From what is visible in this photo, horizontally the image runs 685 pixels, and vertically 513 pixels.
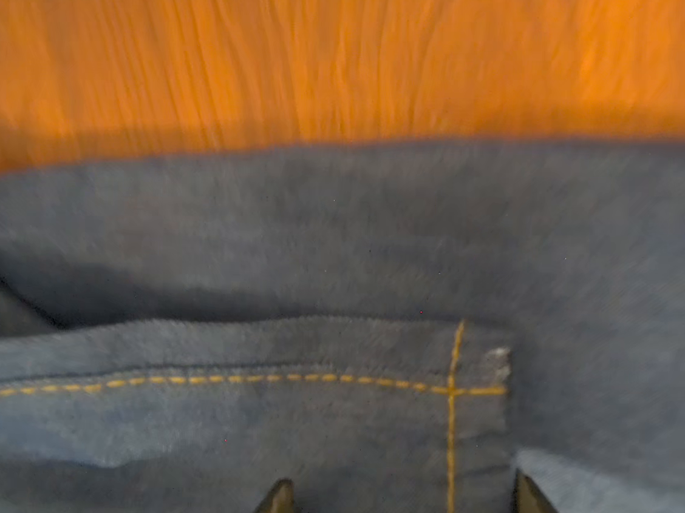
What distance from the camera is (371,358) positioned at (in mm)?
99

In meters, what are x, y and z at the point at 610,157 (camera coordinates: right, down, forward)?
(0.059, -0.020, 0.081)

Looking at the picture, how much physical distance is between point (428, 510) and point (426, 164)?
0.248 feet

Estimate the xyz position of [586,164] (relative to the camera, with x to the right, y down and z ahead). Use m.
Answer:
(0.054, -0.019, 0.083)

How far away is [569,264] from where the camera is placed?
88mm

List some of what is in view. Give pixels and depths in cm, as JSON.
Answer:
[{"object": "stitched hem", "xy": [450, 390], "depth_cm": 9.3}]

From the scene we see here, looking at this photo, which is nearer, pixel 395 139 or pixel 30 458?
pixel 395 139

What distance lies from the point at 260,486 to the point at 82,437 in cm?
4.9

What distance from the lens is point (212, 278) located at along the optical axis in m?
0.113

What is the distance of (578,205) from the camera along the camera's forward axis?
85 millimetres

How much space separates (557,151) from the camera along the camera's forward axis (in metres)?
0.085

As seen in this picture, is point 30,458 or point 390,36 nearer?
point 390,36

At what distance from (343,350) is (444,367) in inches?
0.99

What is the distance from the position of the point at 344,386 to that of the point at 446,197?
1.94 inches

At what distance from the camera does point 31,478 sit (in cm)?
12.3

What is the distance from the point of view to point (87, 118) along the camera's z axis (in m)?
0.135

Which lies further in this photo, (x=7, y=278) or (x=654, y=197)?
(x=7, y=278)

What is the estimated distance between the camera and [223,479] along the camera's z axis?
10.7cm
